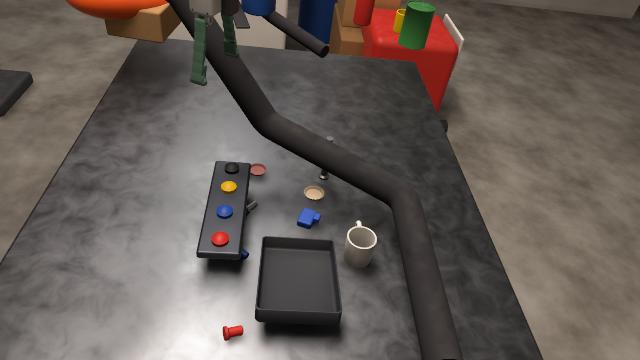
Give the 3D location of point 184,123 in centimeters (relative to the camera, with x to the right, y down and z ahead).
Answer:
(-40.3, -16.8, 132.7)

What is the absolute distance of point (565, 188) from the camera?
2604mm

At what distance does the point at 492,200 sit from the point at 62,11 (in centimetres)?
351.9

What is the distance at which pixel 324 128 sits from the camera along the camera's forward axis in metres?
1.395

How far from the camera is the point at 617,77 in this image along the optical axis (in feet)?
12.770

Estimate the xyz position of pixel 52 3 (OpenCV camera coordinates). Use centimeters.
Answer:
(-219.0, -144.5, 365.2)

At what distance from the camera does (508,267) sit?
209.3cm

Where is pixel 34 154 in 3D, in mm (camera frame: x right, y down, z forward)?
(-1462, -131, 2284)

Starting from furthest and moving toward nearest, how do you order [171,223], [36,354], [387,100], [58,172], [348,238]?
[387,100] > [58,172] > [171,223] > [348,238] > [36,354]

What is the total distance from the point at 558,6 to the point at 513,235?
401.1 centimetres

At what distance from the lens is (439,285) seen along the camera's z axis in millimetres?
842

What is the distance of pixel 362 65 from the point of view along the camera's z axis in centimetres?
175.2

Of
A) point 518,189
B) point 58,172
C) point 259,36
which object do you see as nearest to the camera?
point 58,172

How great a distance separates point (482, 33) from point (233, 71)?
3.861 metres

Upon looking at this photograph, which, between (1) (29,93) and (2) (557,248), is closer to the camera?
(2) (557,248)

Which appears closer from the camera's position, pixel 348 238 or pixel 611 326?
pixel 348 238

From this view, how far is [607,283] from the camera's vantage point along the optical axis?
2.091 meters

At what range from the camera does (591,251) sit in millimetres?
2238

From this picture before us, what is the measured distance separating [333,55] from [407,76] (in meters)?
0.307

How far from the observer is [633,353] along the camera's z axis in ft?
5.983

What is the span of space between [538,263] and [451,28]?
142.9cm

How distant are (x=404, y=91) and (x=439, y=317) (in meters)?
1.023
